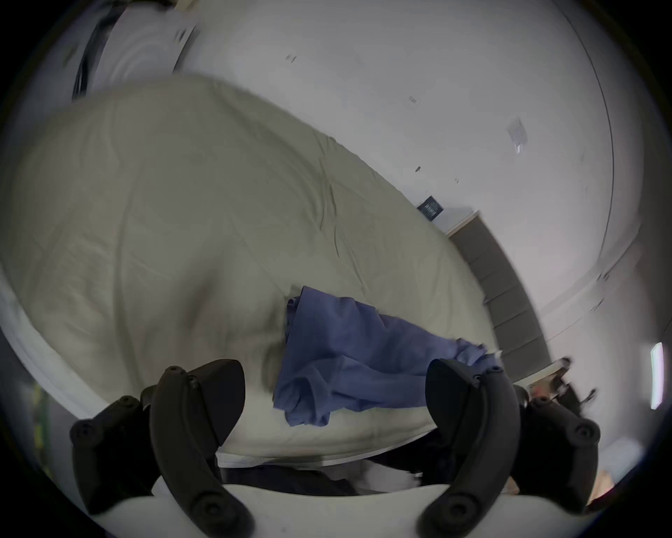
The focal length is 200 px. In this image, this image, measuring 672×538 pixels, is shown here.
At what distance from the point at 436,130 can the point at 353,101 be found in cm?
51.6

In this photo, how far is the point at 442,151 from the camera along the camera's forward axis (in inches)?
38.85

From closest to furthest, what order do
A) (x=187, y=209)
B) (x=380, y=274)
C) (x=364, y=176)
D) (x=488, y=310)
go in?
(x=187, y=209) < (x=380, y=274) < (x=364, y=176) < (x=488, y=310)

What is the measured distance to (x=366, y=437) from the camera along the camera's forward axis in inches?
7.57

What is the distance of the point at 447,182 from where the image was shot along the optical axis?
1147mm

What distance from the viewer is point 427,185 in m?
1.182

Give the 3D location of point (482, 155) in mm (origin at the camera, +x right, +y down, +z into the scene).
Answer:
(974, -764, 947)

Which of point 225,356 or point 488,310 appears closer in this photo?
point 225,356

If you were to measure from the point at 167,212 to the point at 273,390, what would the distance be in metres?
0.222

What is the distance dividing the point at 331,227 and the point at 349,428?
314 millimetres

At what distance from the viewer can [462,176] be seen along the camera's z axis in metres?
1.091

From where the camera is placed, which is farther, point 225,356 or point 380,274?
point 380,274

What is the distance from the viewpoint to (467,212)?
1.310m

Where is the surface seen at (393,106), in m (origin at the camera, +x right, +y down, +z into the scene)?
(0.311, -0.886, 0.815)

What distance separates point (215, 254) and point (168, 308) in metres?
0.078

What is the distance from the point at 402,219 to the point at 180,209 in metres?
0.702

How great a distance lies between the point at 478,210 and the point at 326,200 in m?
1.476

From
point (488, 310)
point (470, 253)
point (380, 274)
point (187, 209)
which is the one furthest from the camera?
point (470, 253)

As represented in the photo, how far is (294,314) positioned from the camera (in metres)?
0.204

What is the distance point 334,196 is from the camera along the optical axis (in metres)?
0.427

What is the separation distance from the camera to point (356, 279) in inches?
12.86
